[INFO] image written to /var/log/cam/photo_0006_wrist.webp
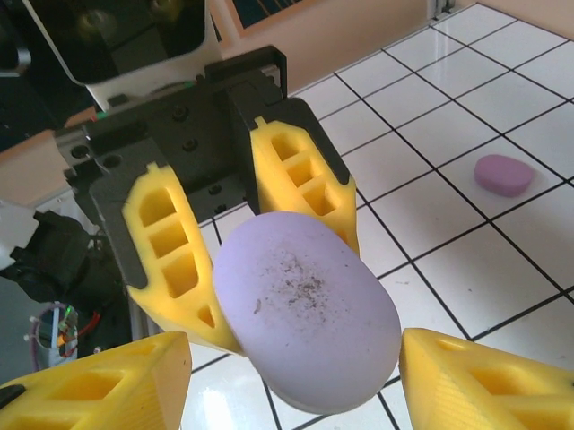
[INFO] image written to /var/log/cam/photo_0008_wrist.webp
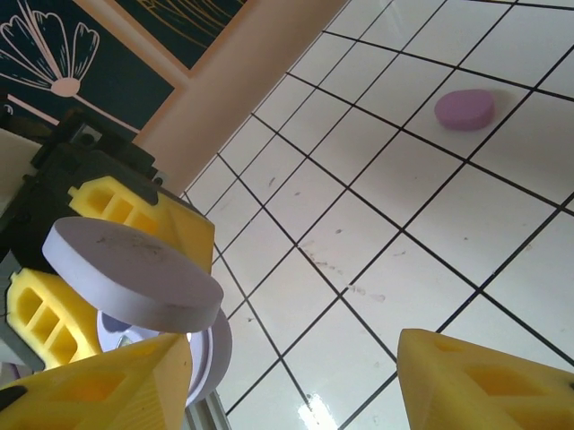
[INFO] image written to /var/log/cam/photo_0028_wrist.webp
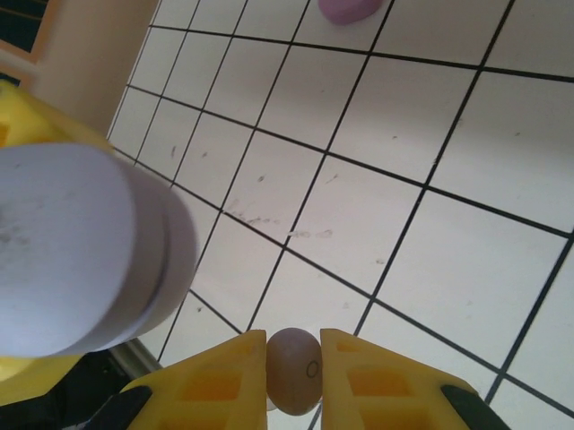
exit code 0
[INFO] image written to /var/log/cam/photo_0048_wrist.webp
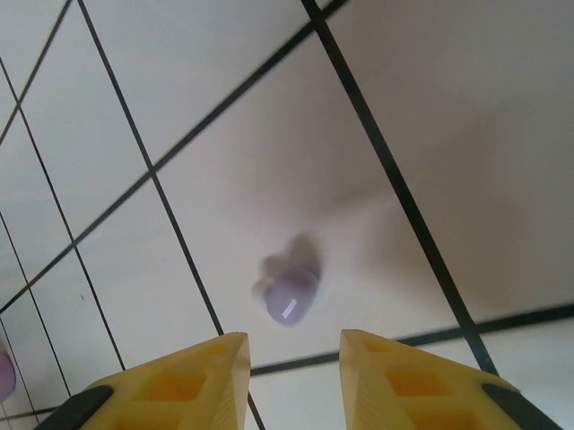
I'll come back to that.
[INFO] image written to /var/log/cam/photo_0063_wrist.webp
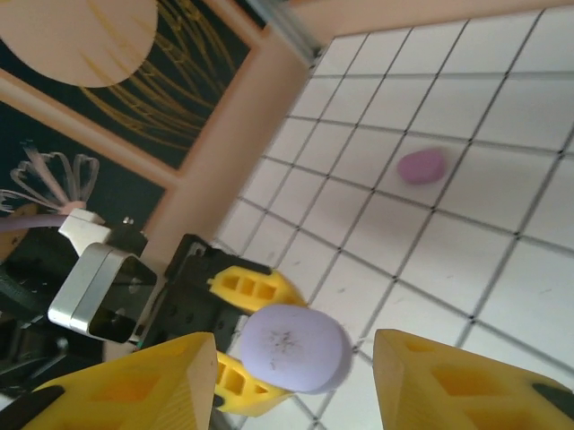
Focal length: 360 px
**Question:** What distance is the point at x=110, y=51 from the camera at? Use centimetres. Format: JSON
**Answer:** {"result_cm": 61.1}

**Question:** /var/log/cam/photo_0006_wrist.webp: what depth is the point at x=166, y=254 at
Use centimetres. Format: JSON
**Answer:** {"result_cm": 11.3}

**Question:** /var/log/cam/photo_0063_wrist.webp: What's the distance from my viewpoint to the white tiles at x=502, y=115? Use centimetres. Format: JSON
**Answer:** {"result_cm": 43.4}

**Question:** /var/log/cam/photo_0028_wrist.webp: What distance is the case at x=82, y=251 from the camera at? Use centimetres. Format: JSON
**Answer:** {"result_cm": 5.7}

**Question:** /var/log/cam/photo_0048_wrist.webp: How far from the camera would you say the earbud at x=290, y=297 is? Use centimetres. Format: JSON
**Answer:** {"result_cm": 11.7}

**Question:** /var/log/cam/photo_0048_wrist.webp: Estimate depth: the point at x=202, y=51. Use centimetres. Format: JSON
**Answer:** {"result_cm": 13.3}

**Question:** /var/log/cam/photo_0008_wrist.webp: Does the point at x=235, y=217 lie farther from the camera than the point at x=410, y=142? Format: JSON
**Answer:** {"result": true}

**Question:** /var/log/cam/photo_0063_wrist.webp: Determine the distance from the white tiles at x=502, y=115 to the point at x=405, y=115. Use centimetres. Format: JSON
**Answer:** {"result_cm": 13.7}

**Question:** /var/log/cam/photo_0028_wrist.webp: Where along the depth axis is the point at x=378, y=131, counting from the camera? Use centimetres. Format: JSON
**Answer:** {"result_cm": 31.2}

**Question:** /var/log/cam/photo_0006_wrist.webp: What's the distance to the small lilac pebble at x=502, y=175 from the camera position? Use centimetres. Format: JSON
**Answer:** {"result_cm": 40.1}

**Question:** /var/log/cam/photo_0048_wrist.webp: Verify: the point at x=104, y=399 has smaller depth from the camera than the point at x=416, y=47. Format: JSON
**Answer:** {"result": true}

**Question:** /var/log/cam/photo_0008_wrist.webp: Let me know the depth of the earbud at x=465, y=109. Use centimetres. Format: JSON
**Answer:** {"result_cm": 38.0}

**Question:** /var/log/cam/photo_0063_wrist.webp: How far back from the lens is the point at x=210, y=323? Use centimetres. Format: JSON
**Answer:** {"result_cm": 23.9}

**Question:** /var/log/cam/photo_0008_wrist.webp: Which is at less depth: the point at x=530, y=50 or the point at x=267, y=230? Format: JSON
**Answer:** {"result": "point at x=530, y=50"}

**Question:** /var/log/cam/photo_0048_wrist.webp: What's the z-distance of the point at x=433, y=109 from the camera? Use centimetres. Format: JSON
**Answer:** {"result_cm": 9.3}

